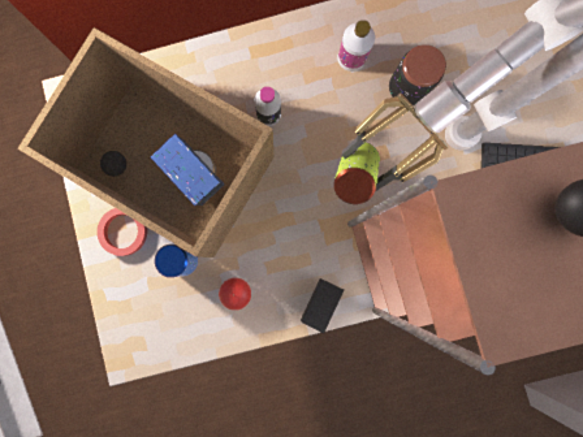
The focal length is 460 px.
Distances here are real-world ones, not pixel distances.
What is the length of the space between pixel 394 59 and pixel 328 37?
15.6 cm

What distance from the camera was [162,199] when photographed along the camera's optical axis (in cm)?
101.2

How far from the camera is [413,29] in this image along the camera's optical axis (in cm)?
106.5

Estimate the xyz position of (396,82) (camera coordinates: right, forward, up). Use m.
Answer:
(0.216, 0.988, 0.283)

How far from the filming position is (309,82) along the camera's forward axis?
1.048m

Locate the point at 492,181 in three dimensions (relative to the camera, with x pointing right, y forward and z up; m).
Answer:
(0.204, 0.492, 0.038)

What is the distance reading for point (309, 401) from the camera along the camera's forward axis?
1.732 m

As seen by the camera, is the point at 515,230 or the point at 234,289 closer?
the point at 515,230

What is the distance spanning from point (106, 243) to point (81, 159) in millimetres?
200

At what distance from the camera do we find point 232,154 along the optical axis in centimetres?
102.5

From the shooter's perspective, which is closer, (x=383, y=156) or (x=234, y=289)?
(x=234, y=289)

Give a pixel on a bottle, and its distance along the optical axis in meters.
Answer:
[355,46], 0.950 meters

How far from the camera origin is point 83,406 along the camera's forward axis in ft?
5.596

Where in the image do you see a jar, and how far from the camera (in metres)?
(418, 73), 0.931 metres

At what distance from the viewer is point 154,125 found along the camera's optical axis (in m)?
1.027

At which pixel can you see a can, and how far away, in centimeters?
(358, 176), 73.7 centimeters

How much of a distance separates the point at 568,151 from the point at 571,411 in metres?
1.317

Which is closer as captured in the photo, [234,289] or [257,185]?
[234,289]

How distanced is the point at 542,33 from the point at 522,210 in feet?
0.936

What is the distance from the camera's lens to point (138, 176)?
1015mm
